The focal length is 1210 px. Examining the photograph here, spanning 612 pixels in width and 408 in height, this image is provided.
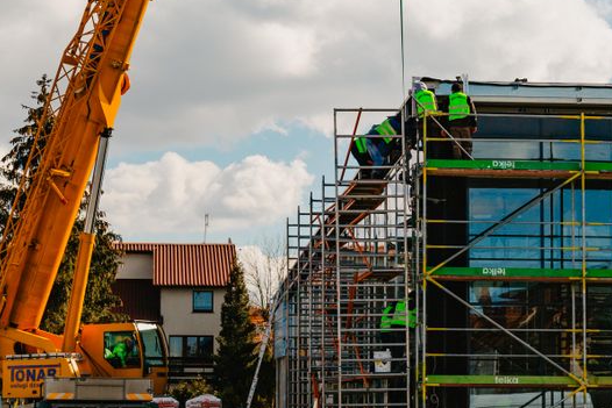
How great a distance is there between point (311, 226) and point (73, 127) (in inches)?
197

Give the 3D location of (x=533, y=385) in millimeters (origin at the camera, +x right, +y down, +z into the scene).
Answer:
(3624, 2894, 19236)

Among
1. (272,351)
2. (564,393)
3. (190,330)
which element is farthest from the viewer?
(190,330)

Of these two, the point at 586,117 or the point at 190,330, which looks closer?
the point at 586,117

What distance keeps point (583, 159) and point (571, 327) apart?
2796 mm

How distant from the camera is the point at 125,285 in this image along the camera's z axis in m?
63.0

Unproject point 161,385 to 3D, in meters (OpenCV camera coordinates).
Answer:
(-3.10, 3.88, 25.63)

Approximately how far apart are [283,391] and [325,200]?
12.1 meters

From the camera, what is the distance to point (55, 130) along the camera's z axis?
23803 mm

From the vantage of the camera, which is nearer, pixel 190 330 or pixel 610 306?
pixel 610 306

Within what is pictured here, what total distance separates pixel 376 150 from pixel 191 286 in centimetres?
4057

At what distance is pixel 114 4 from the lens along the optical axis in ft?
76.1

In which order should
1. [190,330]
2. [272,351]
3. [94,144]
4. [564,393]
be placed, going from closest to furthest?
[564,393] → [94,144] → [272,351] → [190,330]

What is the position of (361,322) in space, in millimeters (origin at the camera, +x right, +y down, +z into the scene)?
(1027, 2210, 22464)

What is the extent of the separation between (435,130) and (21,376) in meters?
9.76

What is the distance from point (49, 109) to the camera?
2441 centimetres

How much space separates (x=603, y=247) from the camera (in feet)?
67.5

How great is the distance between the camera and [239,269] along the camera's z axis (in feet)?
185

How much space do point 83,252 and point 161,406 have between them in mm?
6606

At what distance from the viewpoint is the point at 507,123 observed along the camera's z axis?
67.8 feet

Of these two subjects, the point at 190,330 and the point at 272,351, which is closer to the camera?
the point at 272,351

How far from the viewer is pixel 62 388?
22602 mm

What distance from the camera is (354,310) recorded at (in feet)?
73.2
